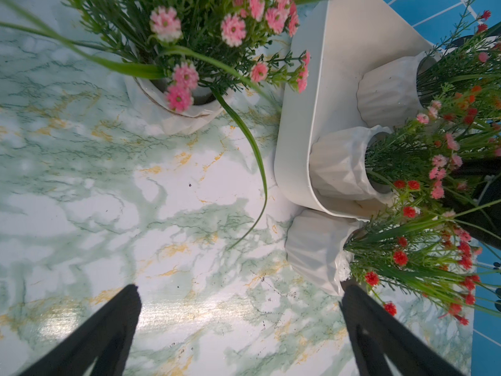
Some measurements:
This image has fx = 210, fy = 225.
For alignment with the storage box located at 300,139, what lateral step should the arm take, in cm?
I'd say 7 centimetres right.
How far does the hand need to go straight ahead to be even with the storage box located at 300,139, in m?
Around 0.15 metres forward.
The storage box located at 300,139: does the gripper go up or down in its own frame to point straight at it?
Move up.
